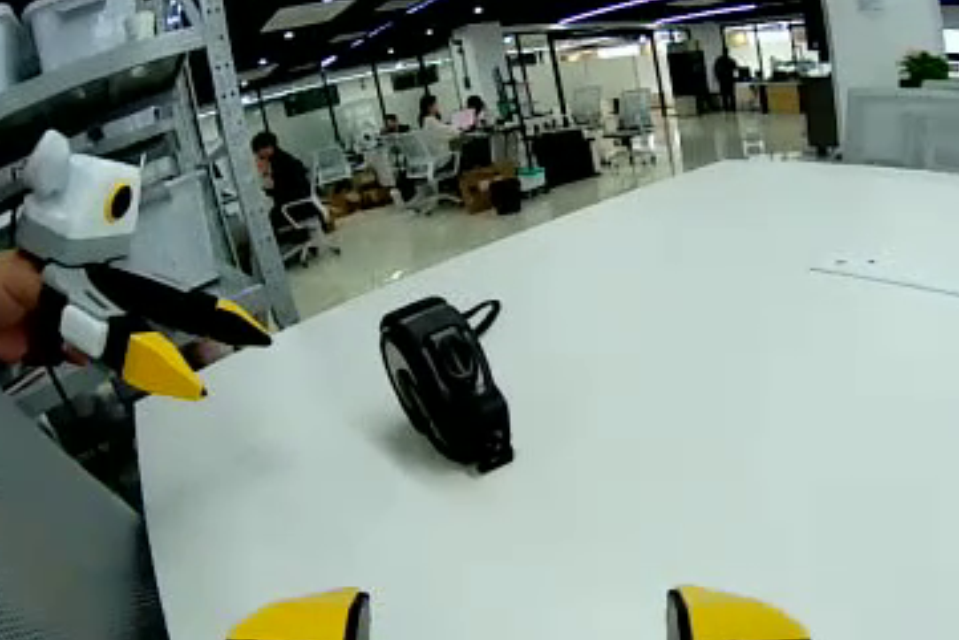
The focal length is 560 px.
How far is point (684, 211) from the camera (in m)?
0.78
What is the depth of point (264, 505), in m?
0.31
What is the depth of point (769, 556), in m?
0.21
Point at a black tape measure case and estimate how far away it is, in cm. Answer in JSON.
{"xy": [450, 397], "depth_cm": 30.8}
